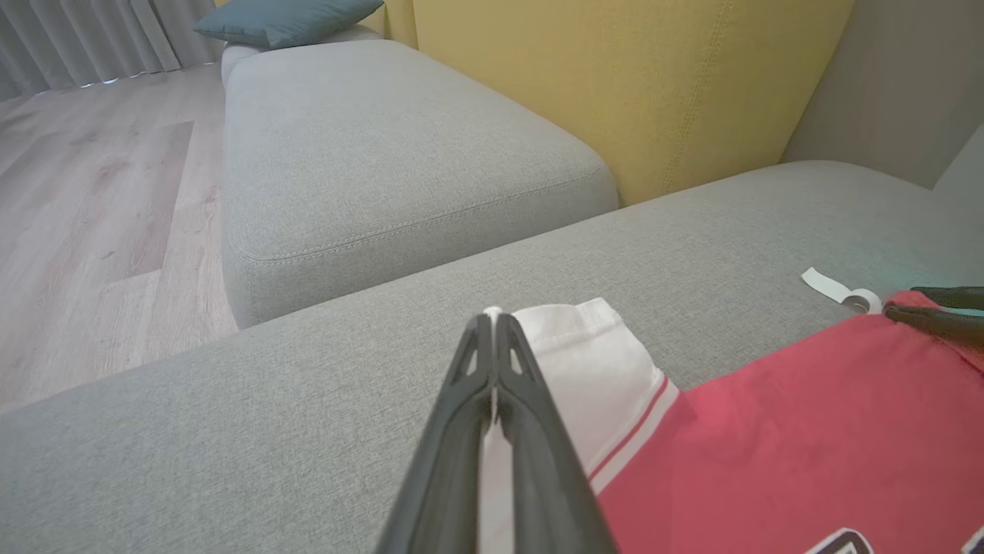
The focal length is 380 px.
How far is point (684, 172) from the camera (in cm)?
56.2
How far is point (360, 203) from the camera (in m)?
0.452
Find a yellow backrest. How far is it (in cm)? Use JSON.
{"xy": [674, 79], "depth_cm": 49.4}
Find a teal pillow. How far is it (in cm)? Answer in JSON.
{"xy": [271, 24], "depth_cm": 111.3}
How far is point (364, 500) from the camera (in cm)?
18.4
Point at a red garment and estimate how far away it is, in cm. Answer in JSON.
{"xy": [821, 445], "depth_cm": 19.6}
